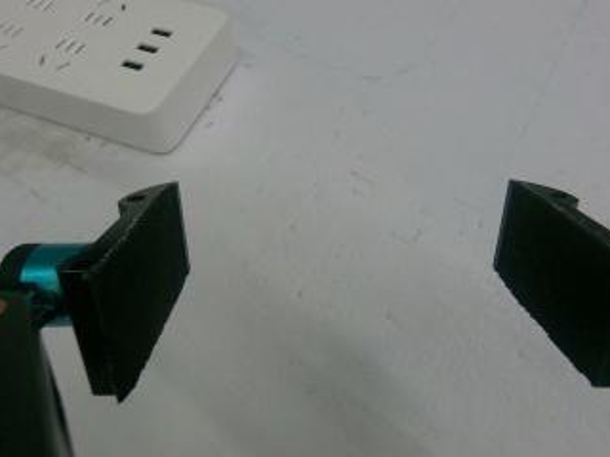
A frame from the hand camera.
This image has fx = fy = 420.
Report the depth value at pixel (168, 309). About 10.1 centimetres.
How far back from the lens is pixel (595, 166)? I'd say 20.8 centimetres.
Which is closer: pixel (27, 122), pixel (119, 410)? pixel (119, 410)
